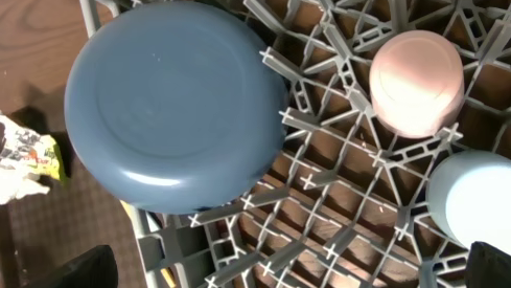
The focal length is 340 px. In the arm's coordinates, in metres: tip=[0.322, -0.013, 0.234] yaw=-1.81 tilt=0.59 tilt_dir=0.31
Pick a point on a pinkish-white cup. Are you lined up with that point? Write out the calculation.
Pinkish-white cup: pixel (416, 81)
Going straight down, the gripper lands at: (378, 203)
Gap right in the picture ≈ 0.034 m
Gap up in the picture ≈ 0.084 m
Picture right, in the arm's axes = (cos(yaw), sin(yaw)) = (cos(-1.81), sin(-1.81)) = (-0.237, -0.972)
Picture up, in the arm's axes = (-sin(yaw), cos(yaw)) = (0.972, -0.237)
Move = gap right · picture right + gap up · picture up = 0.034 · (-0.237, -0.972) + 0.084 · (0.972, -0.237) = (0.074, -0.053) m
Target = tip + move = (0.322, -0.013) + (0.074, -0.053) = (0.396, -0.066) m
Length of the move = √(0.074² + (-0.053)²) = 0.091 m
Lined up (within 0.02 m)? 0.091 ≥ 0.02, so no
